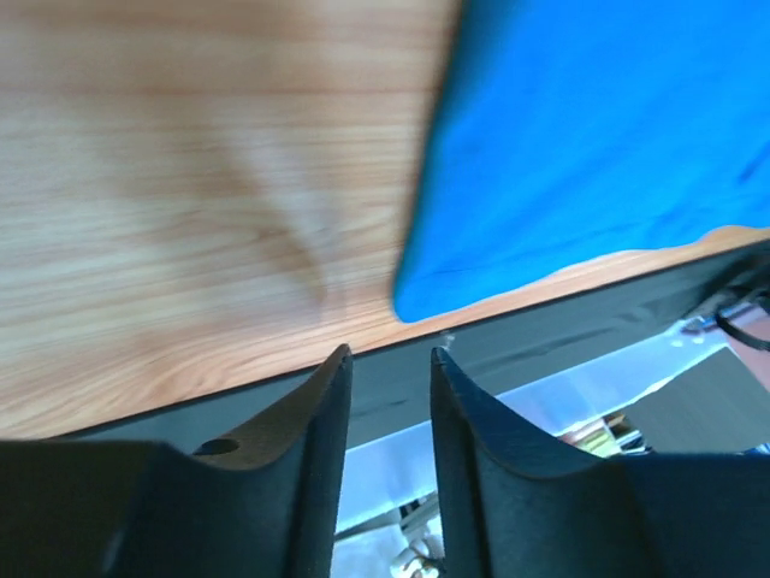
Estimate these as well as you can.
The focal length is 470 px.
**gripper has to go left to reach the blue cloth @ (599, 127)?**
no

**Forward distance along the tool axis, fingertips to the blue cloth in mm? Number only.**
34

